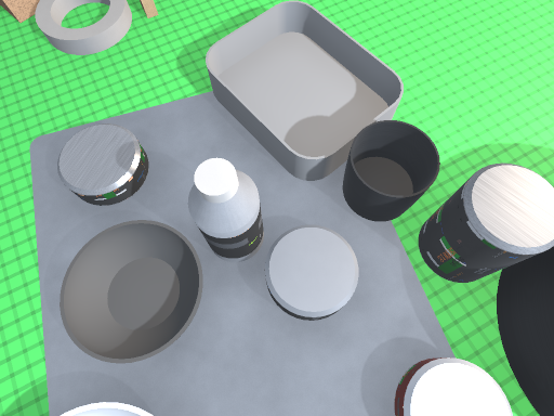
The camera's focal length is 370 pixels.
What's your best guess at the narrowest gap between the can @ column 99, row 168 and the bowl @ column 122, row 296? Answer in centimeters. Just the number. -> 3.9
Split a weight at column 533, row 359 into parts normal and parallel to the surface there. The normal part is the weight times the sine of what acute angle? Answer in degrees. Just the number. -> 2
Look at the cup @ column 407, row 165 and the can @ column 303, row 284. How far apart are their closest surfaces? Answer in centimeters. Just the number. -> 3.9
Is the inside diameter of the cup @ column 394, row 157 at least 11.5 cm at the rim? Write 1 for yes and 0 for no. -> 0
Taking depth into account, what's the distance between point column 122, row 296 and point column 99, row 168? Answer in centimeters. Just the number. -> 13.0
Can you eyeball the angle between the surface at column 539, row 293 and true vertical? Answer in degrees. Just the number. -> 1
